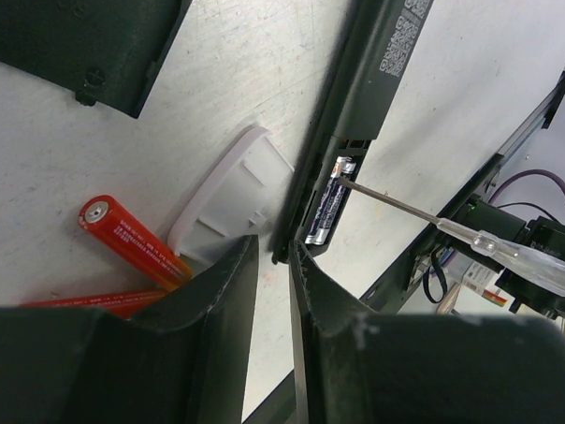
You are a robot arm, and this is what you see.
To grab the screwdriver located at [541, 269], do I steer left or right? I'm going with right.
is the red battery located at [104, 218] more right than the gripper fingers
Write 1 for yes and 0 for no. 0
